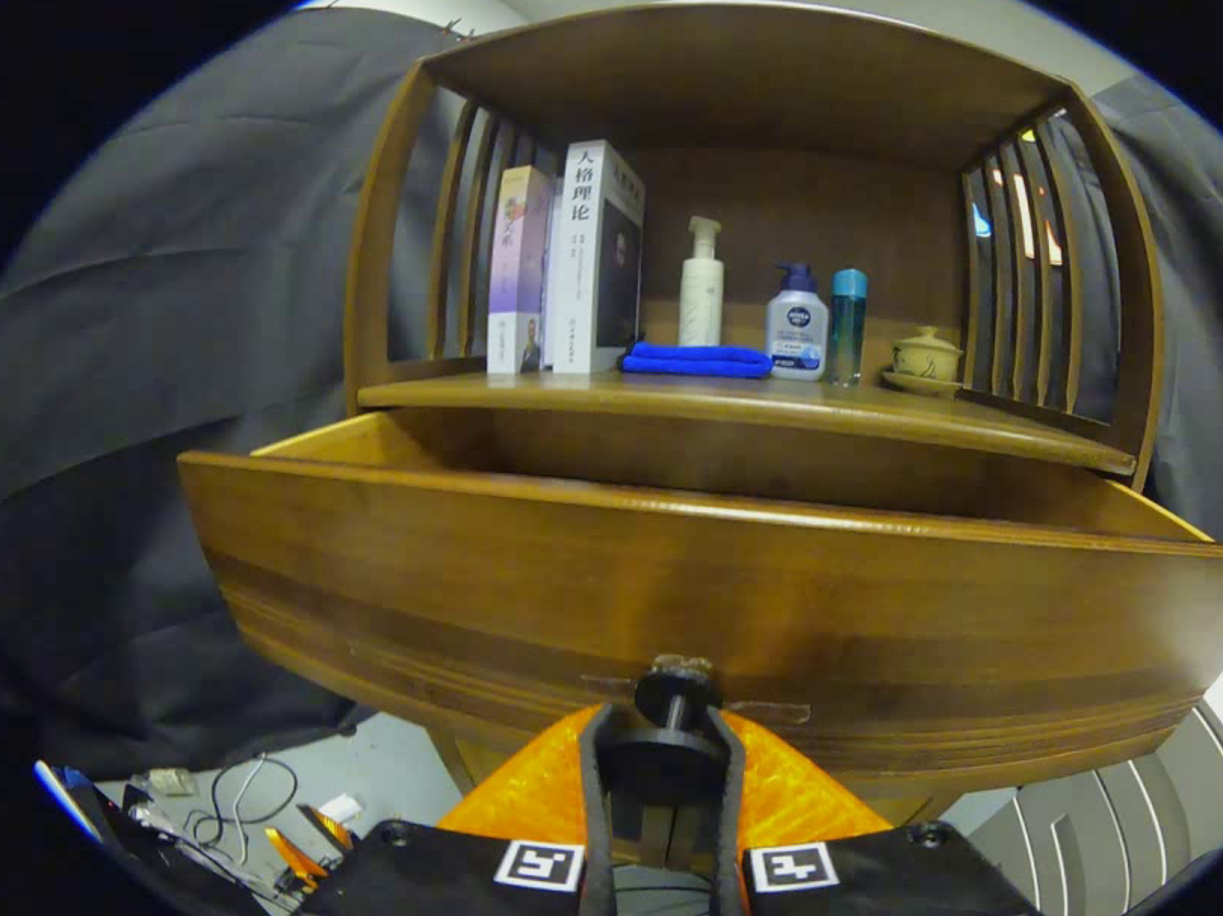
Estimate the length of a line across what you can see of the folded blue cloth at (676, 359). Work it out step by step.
True size: about 13.4 cm
Edges: (623, 357), (773, 364)
Size in pixels = sqrt((773 - 623)^2 + (364 - 357)^2) = 150 px
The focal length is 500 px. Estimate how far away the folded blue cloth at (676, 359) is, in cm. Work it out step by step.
Depth = focal length * true size / size in pixels = 500 * 13.4 / 150 = 44.7 cm
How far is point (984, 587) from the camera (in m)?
0.125
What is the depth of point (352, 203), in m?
0.595
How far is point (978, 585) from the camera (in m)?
0.126
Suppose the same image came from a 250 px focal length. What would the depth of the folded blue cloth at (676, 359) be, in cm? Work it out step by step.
Depth = focal length * true size / size in pixels = 250 * 13.4 / 150 = 22.3 cm
